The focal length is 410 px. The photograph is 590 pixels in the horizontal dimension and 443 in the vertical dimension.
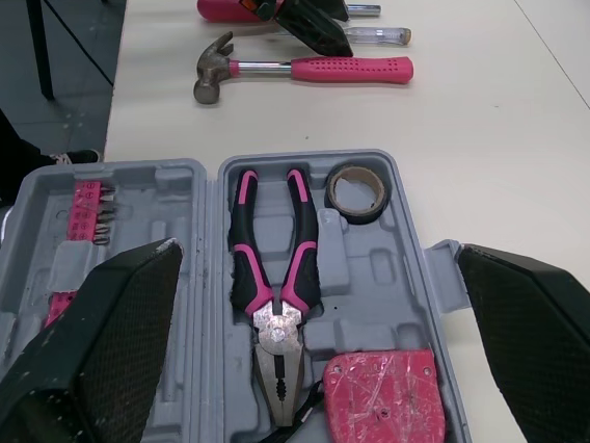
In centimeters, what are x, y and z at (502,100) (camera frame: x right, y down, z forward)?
(17.4, -10.2, 34.0)

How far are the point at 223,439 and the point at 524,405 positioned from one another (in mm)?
153

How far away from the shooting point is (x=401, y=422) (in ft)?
0.619

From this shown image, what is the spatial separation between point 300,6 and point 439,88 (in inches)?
5.28

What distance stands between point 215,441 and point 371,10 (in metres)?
0.382

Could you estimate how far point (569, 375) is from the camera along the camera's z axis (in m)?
0.063

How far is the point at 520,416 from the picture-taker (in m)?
0.076

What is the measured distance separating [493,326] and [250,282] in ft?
0.506

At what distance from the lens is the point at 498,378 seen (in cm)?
8.5

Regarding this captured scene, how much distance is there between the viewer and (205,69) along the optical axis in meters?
0.324

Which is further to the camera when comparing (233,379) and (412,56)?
(412,56)

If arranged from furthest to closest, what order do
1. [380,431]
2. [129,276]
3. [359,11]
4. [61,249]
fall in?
[359,11]
[61,249]
[380,431]
[129,276]

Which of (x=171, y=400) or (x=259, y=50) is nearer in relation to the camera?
(x=171, y=400)

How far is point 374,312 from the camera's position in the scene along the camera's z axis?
0.227 m

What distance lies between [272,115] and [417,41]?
168 millimetres

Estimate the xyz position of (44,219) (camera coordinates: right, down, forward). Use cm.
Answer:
(-16.0, -0.1, 25.5)

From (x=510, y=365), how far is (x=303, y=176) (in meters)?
0.198

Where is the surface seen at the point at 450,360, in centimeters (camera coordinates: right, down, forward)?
(7.9, 7.1, 20.5)

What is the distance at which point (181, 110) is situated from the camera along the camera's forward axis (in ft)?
1.055

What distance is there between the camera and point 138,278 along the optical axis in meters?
0.072

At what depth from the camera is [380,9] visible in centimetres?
39.0

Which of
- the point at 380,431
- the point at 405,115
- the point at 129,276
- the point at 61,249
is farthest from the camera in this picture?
the point at 405,115
